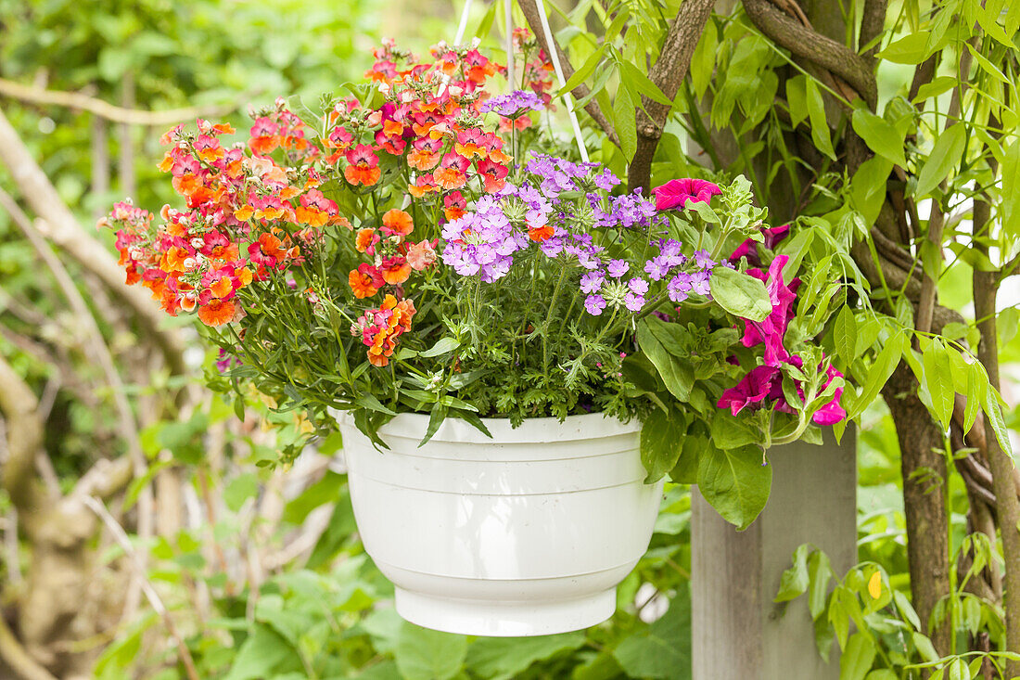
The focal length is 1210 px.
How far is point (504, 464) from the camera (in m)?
0.93
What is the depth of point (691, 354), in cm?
93.1
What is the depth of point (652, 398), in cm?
94.6
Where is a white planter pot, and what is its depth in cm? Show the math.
Position in the image: (502, 520)
Opposite edges: (355, 511), (652, 527)
Size in pixels = sqrt((652 - 355)^2 + (527 - 511)^2) = 297 px
True size: about 23.3 cm
Distance from the camera = focal length * true size / size in pixels = 1210 * 23.3 / 297 = 94.9 cm
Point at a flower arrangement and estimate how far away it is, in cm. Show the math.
Position in the image: (476, 271)
Opposite edges: (119, 204), (837, 373)
Size in pixels = sqrt((837 - 119)^2 + (373 - 204)^2) = 738 px
True size: about 56.7 cm
Distance from the camera = focal length * true size / size in pixels = 1210 * 56.7 / 738 = 93.0 cm
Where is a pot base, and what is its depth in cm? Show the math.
Position in the image: (505, 614)
Opposite edges: (397, 611), (611, 614)
Size in pixels = sqrt((611 - 397)^2 + (614 - 611)^2) = 214 px
True size: about 17.3 cm
Distance from the camera = focal length * true size / size in pixels = 1210 * 17.3 / 214 = 97.8 cm
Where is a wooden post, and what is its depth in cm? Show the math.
Position in the image: (762, 565)
Opposite edges: (723, 679), (829, 434)
Size in pixels = sqrt((829 - 723)^2 + (679 - 434)^2) = 267 px
True size: about 25.1 cm
Distance from the camera = focal length * true size / size in pixels = 1210 * 25.1 / 267 = 113.7 cm
